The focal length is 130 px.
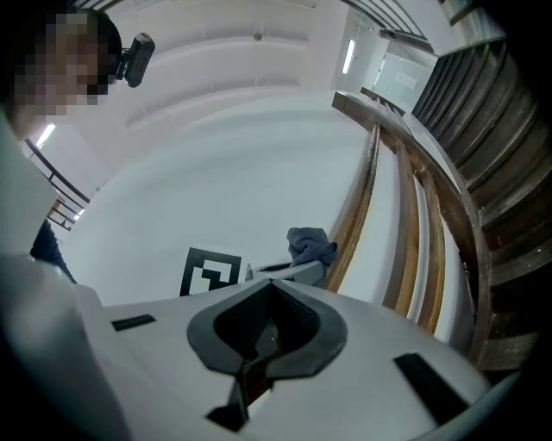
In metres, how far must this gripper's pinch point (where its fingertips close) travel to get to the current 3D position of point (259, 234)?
0.220

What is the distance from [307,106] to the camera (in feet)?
2.605

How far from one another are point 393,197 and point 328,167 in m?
0.300

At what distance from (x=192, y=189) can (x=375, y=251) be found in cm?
58.7

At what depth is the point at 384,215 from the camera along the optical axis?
372mm

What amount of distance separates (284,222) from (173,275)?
0.315 metres

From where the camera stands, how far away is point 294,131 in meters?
0.572

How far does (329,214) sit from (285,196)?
14.0cm

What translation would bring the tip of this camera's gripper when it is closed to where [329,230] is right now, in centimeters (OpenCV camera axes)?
(15.4, -2.0, 23.5)

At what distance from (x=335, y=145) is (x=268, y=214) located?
19.52 inches

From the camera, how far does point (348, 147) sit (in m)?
0.554

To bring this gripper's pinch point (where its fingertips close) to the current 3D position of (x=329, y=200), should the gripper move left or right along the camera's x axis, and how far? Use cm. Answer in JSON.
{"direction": "right", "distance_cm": 17.6}

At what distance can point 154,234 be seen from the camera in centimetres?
29.8

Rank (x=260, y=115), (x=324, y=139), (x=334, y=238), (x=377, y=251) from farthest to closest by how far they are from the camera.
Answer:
(x=260, y=115), (x=324, y=139), (x=377, y=251), (x=334, y=238)

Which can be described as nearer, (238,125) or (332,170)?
(332,170)

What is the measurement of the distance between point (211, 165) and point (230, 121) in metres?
0.387

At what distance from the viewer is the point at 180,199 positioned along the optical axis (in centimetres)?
35.5

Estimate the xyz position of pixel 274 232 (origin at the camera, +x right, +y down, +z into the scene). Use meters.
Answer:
(-0.004, 0.035, 0.330)

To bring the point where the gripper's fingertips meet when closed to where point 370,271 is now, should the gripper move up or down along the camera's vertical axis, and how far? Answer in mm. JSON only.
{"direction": "down", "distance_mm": 88}

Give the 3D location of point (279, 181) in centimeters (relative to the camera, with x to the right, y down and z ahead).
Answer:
(1.2, -11.9, 40.9)

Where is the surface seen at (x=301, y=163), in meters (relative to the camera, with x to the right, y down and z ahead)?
(0.094, -0.206, 0.460)

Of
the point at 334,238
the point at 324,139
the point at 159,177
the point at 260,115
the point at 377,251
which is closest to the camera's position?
the point at 334,238

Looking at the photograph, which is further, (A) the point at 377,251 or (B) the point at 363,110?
(B) the point at 363,110

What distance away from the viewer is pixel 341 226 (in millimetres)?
248

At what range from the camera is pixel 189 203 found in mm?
350

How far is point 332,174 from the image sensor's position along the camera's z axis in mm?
447
